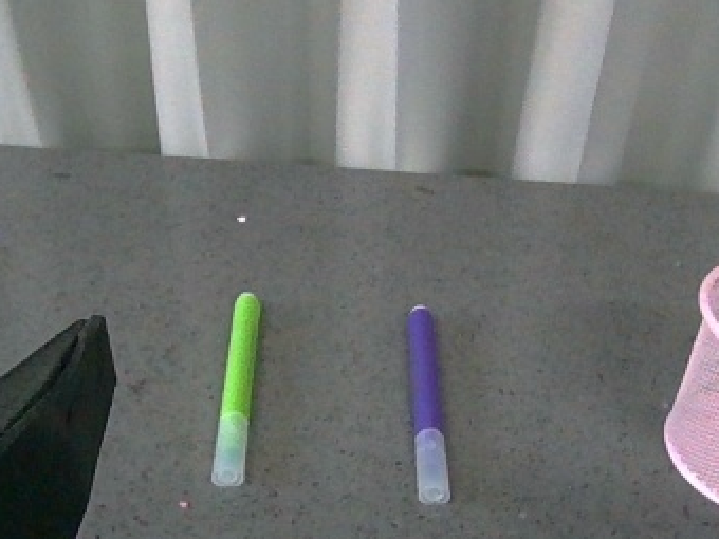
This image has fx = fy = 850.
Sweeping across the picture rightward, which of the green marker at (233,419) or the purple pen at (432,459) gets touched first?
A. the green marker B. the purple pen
A
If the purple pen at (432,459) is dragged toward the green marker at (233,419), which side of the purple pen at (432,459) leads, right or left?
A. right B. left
B
